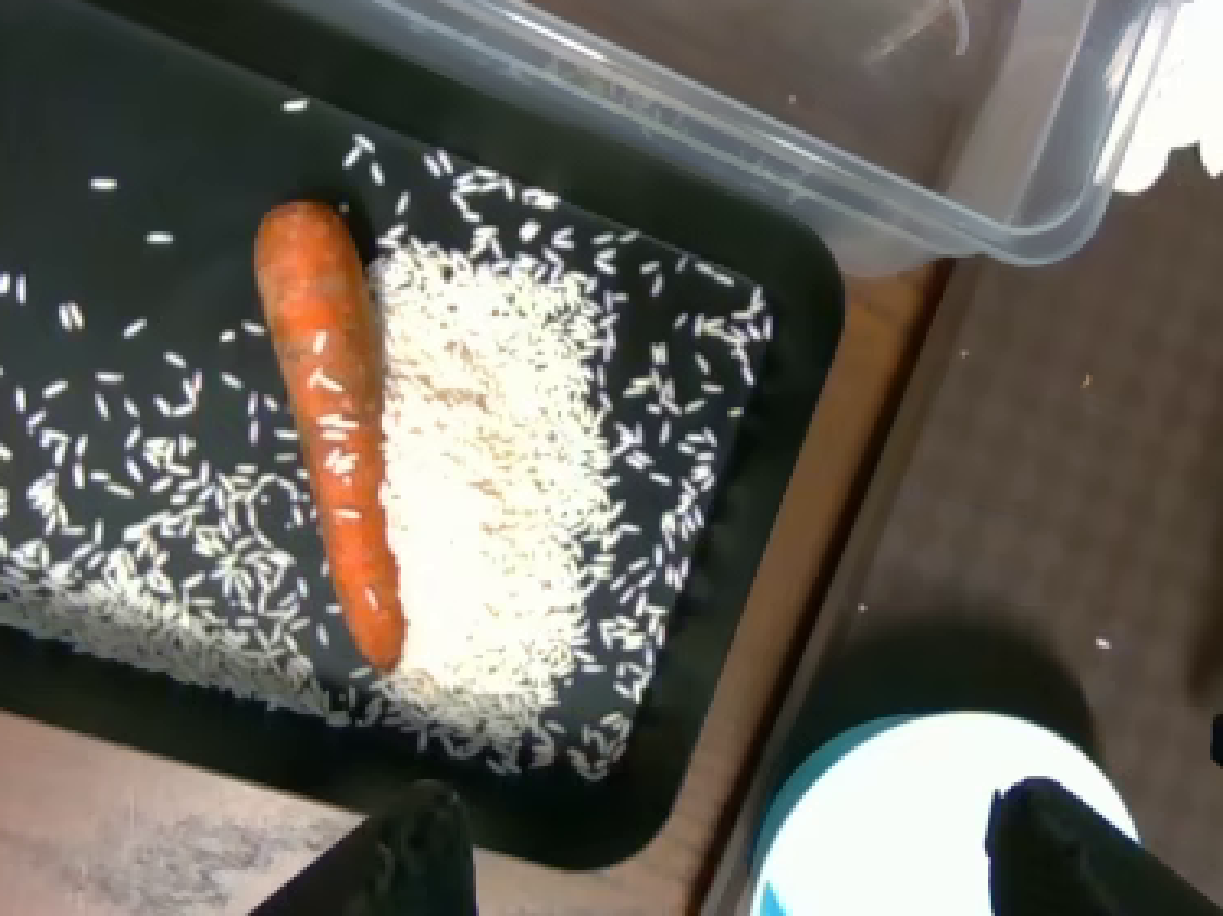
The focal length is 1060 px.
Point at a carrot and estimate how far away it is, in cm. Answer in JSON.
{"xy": [311, 278], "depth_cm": 27.7}
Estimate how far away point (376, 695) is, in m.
0.304
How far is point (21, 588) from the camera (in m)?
0.284
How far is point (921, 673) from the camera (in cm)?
34.1
